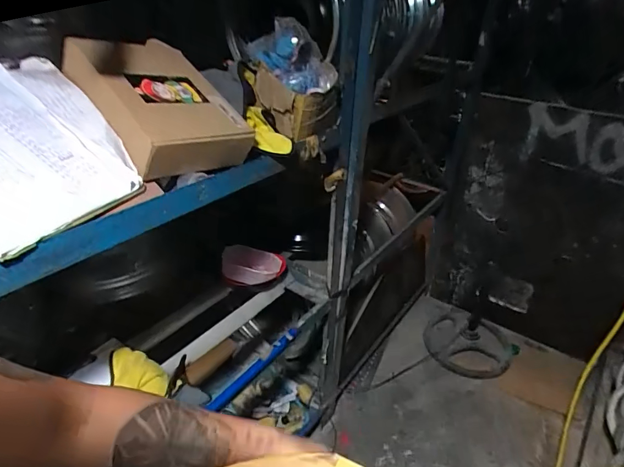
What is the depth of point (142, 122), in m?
0.675
